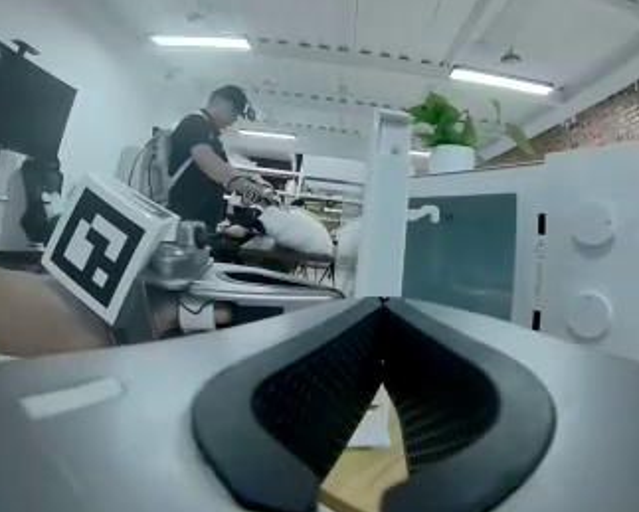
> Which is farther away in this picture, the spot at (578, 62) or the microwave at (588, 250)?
Looks like the spot at (578, 62).
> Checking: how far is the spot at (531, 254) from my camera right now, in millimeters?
I'd say 263 mm.
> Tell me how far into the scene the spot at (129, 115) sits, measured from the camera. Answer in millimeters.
It's about 3541 mm away.
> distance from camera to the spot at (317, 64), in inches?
120.3 in, roughly.
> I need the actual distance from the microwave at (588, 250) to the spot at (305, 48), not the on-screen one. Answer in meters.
approx 3.696 m
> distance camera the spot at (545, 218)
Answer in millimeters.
Estimated at 249 mm.
